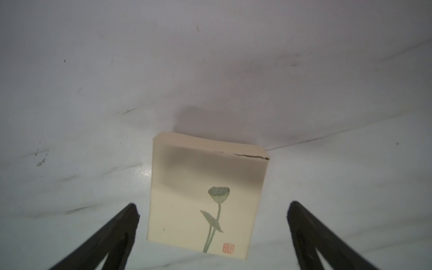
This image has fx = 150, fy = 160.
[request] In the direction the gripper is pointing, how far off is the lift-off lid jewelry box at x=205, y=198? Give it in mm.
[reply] 20 millimeters
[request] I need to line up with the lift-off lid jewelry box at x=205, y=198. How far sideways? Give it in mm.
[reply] 5 millimeters to the left
